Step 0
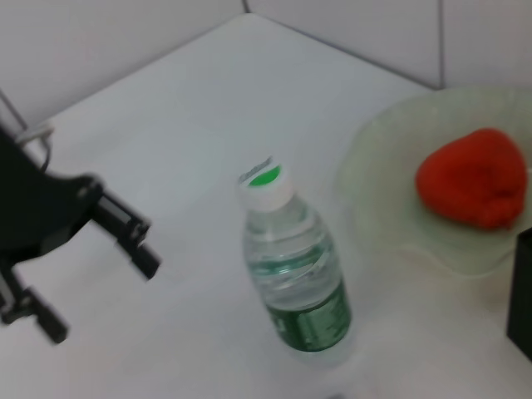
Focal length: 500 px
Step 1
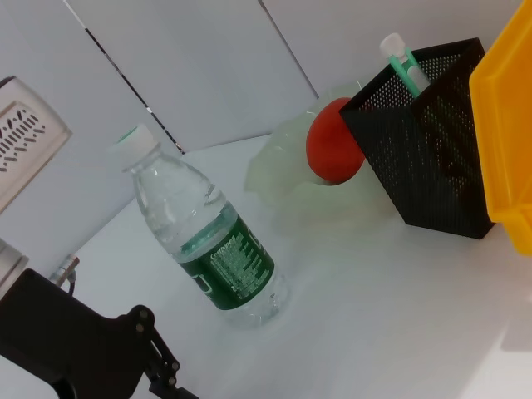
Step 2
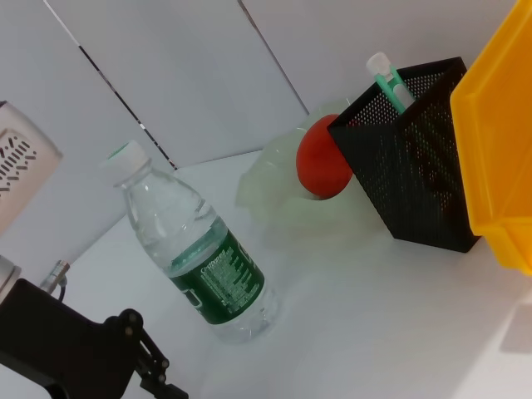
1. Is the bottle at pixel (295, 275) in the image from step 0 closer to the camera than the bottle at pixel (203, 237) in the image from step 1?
yes
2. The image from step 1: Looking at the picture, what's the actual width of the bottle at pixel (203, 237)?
approximately 6.0cm
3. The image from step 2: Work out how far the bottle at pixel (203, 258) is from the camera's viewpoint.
approximately 36.7cm
